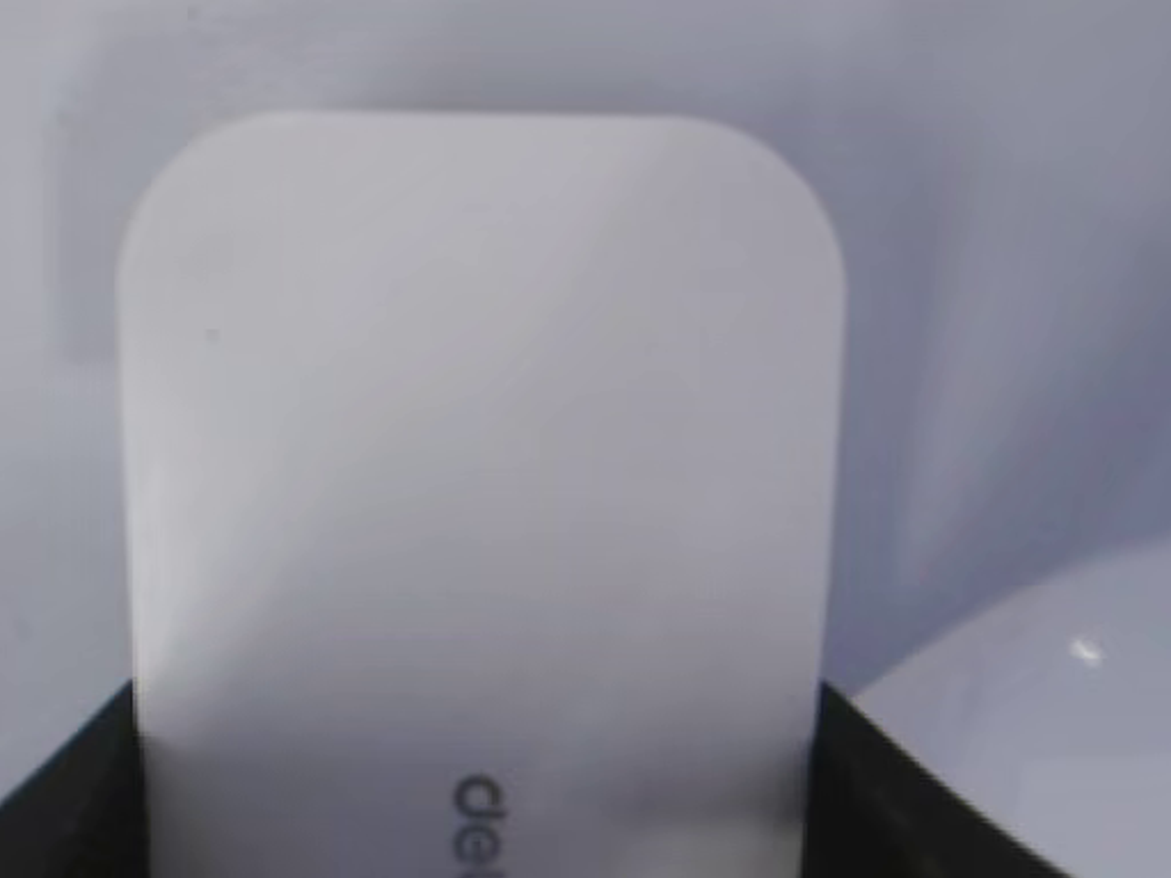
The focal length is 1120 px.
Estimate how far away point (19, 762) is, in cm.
12.7
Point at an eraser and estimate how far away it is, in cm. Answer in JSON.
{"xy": [483, 524], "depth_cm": 9.7}
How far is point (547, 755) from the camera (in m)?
0.101
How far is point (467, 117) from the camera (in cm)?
9.4
